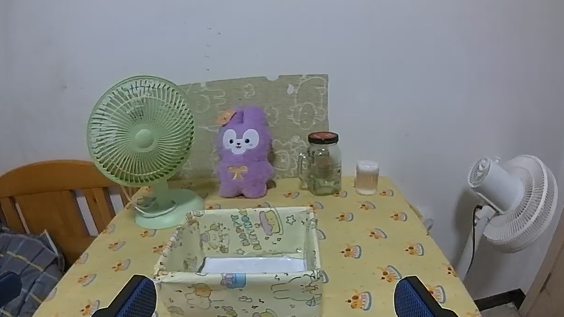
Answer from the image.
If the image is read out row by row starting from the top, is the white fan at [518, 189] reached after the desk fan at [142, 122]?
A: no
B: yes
B
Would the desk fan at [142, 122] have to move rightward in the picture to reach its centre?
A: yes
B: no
A
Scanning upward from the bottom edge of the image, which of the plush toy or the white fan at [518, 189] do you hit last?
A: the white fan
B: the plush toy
B
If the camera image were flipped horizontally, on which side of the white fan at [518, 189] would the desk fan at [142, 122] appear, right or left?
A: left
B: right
B
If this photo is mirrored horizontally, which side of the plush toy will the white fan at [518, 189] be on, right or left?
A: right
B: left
B
